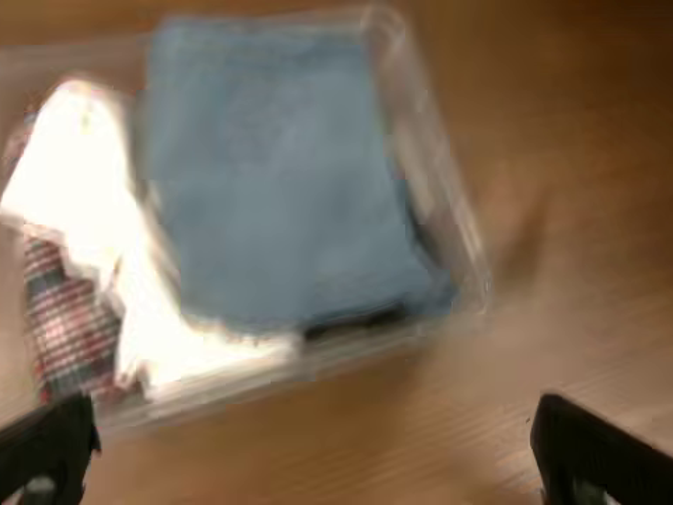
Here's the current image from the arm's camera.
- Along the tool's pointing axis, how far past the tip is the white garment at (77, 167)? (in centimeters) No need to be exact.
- About 23 centimeters.
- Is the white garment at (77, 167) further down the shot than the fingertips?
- Nope.
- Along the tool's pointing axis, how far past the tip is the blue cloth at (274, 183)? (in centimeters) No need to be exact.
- About 25 centimeters.
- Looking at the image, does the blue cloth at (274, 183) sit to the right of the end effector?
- Nope
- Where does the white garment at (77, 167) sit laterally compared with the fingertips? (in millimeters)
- Estimate: 163 millimeters left.
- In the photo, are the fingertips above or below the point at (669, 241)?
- The fingertips appear below the point at (669, 241) in the photo.
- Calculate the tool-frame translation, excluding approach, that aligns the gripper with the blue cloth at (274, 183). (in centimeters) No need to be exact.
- The gripper should go 3 centimeters left and 3 centimeters down.
